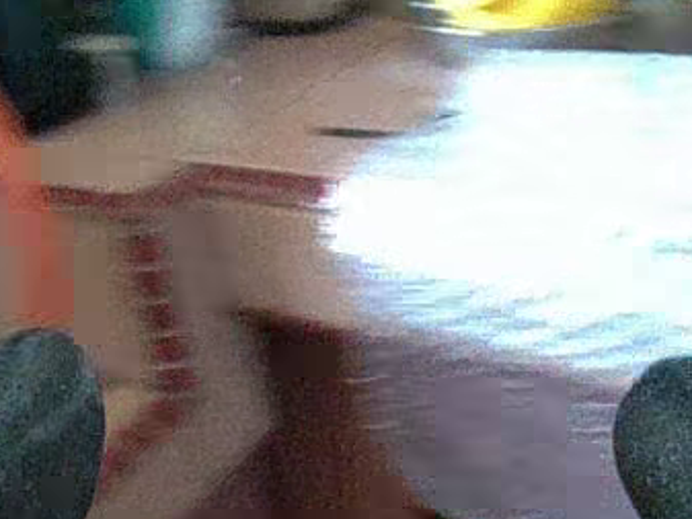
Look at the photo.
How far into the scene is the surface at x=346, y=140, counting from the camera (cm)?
Depth: 43.5 cm.
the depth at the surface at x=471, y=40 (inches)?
The camera is 19.8 in from the surface at x=471, y=40.
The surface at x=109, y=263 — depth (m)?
The surface at x=109, y=263 sits about 0.405 m away.
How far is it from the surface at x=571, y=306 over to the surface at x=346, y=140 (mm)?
The distance is about 167 mm.
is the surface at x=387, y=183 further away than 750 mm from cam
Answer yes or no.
No
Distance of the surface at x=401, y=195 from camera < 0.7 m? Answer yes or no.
Yes
